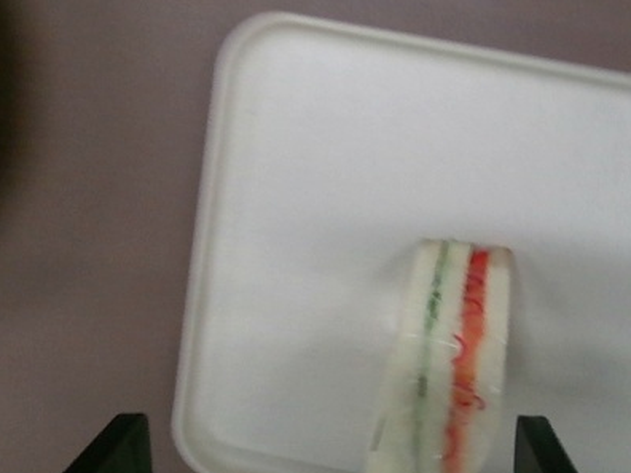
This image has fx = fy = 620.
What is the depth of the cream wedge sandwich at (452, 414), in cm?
30.0
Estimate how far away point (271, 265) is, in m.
0.34
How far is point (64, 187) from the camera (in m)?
0.35
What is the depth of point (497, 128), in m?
0.32
